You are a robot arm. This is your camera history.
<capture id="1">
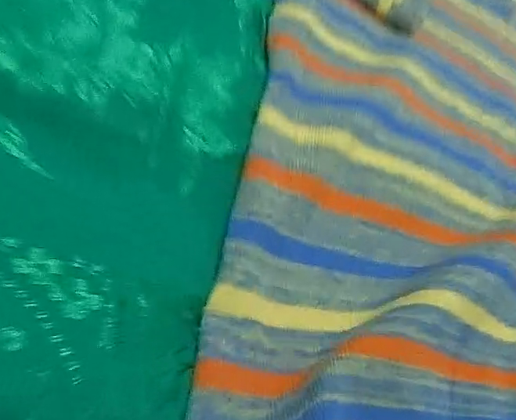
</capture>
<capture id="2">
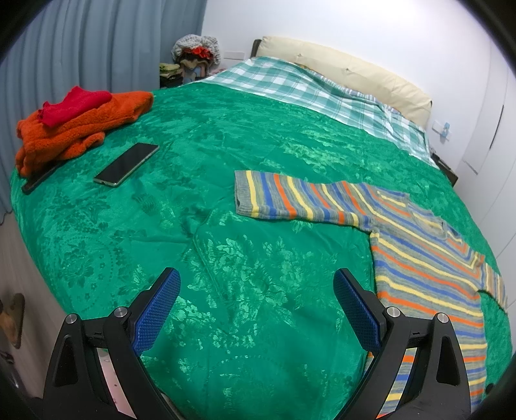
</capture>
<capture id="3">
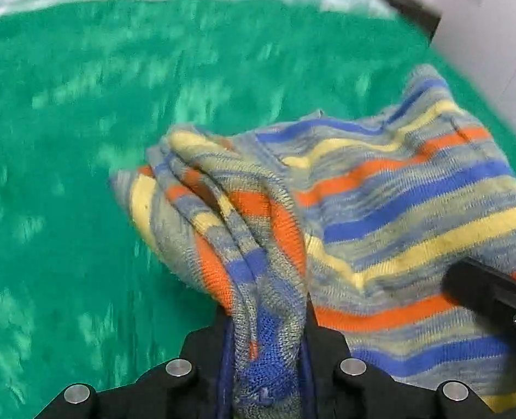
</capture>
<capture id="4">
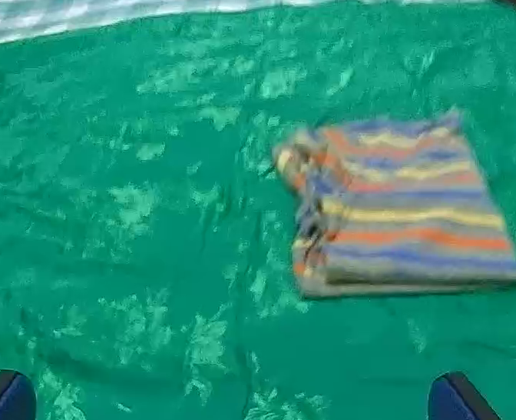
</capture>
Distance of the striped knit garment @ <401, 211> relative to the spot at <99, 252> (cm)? 29.2 cm
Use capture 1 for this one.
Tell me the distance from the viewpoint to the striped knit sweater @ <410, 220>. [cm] 20.1 cm
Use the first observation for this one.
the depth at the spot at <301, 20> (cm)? 23.4 cm
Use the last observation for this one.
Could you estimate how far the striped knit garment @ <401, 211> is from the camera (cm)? 44.1 cm
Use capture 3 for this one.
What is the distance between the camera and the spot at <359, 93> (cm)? 48.3 cm
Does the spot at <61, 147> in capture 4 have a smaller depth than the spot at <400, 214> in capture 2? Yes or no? no
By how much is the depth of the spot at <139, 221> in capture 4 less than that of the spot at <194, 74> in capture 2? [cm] 118.6 cm
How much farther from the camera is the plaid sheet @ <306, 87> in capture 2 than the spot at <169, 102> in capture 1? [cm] 101.1 cm
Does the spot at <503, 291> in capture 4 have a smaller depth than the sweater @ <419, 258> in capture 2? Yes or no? no
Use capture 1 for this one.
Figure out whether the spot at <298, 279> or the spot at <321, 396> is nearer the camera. the spot at <321, 396>
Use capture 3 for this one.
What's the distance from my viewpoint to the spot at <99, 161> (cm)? 32.1 cm
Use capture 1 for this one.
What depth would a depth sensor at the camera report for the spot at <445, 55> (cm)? 28.2 cm
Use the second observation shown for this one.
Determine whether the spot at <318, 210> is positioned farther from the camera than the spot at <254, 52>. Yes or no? no
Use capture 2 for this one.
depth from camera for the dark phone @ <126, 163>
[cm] 33.3 cm
